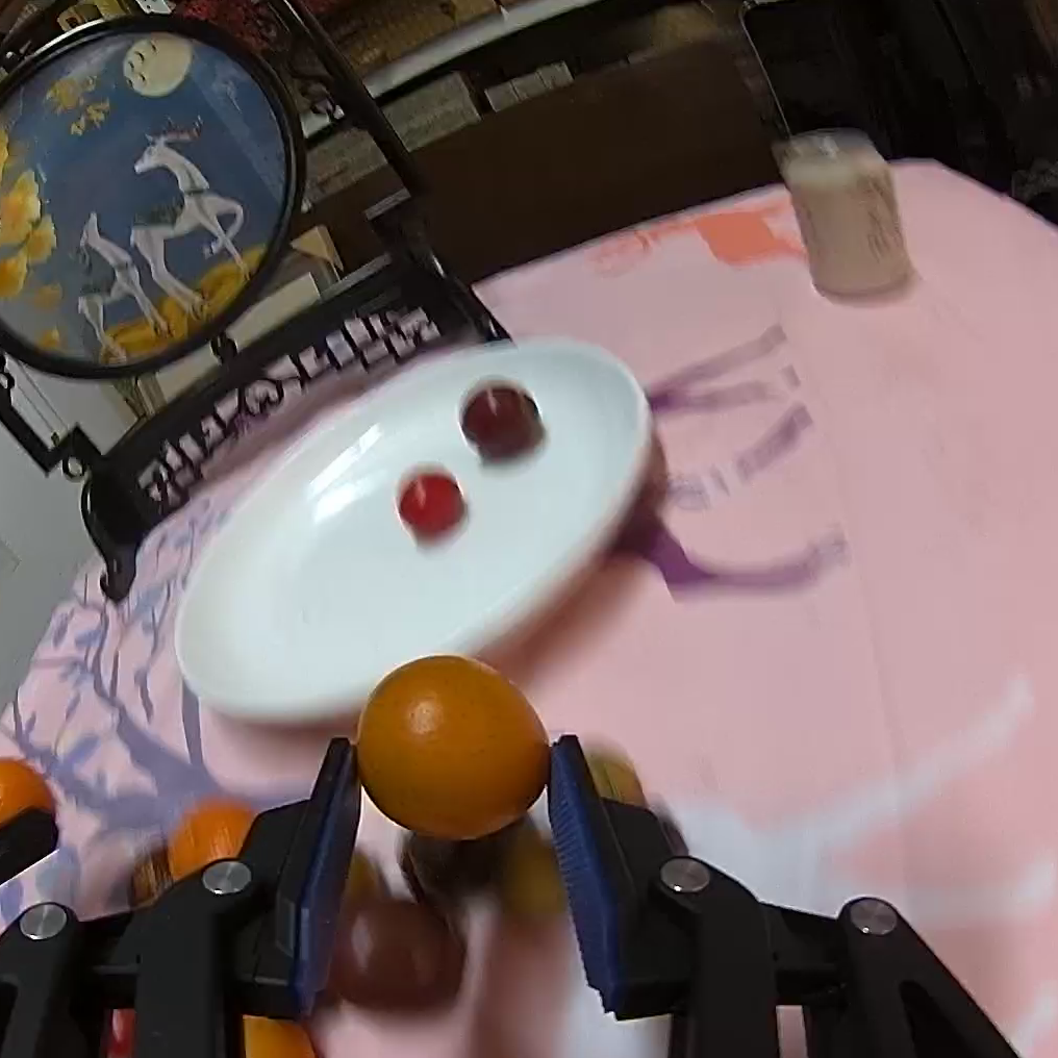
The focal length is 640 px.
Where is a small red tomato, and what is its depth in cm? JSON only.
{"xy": [429, 498], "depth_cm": 29.6}
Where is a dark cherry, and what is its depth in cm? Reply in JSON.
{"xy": [499, 413], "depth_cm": 29.7}
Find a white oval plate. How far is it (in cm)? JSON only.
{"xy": [313, 593], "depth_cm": 32.6}
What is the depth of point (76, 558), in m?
1.293
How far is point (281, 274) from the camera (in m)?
1.128
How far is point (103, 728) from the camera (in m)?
0.360
